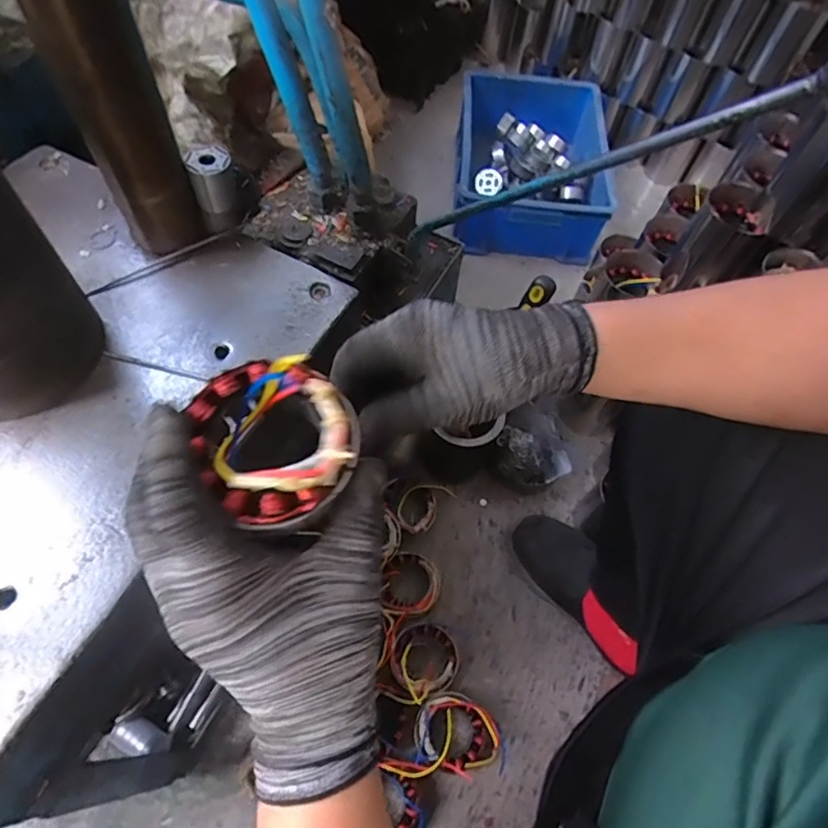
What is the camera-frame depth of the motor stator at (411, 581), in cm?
78.2
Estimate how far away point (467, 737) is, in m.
0.670
